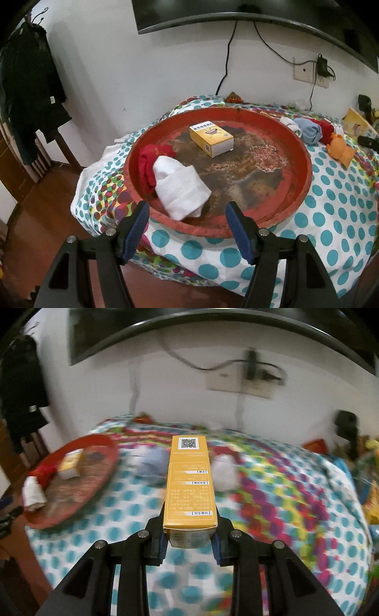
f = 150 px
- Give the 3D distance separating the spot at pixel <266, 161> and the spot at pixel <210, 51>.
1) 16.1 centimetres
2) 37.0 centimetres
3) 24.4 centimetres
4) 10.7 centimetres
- 2) 37.0 centimetres
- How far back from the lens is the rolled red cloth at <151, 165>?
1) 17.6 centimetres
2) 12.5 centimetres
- 1) 17.6 centimetres
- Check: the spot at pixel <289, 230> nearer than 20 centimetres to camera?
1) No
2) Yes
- 2) Yes
